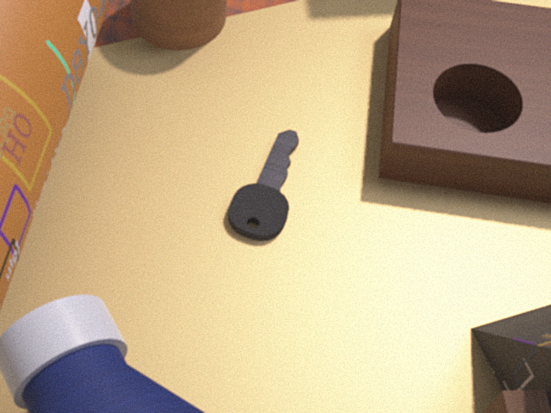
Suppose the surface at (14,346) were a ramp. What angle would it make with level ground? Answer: 41°.
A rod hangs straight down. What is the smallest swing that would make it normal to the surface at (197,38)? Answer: 90°.
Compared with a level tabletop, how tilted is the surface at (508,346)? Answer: 90°.
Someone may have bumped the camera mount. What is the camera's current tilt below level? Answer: 58°.
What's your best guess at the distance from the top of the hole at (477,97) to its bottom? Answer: 0.02 m.
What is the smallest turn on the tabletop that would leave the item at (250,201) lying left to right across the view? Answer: 71°.
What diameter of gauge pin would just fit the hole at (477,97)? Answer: 0.03 m.
